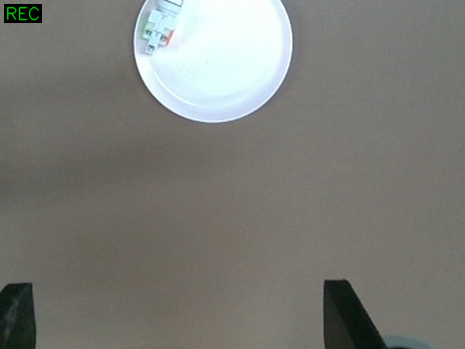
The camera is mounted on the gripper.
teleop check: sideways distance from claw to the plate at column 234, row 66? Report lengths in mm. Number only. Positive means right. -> 43
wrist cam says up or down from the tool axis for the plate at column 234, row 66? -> up
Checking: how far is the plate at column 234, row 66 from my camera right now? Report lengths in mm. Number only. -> 591
